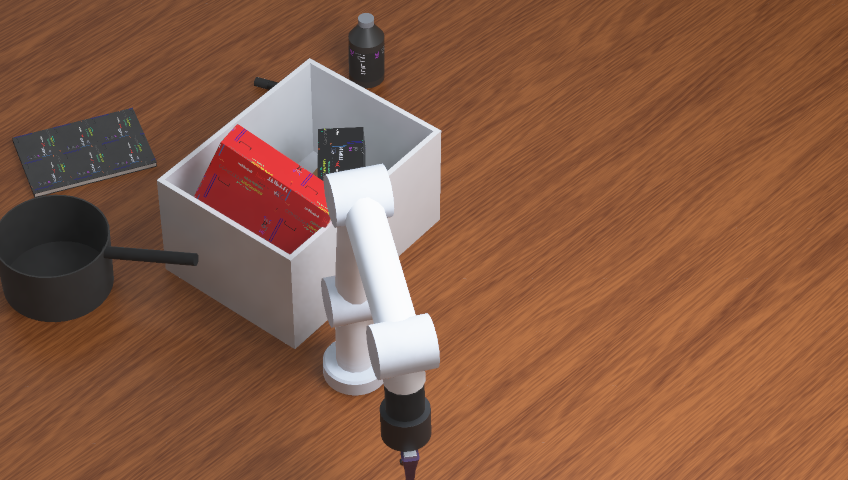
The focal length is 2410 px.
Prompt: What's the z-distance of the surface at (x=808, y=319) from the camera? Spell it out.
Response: fourteen feet

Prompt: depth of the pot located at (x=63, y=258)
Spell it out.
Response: fourteen feet

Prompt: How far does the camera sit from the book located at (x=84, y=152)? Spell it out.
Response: fifteen feet

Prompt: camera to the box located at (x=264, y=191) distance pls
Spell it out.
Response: thirteen feet

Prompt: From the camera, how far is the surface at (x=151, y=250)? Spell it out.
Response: thirteen feet

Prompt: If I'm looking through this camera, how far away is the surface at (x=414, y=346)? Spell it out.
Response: twelve feet

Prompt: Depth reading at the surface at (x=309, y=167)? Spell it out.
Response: fifteen feet

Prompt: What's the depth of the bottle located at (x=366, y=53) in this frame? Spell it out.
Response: fifteen feet

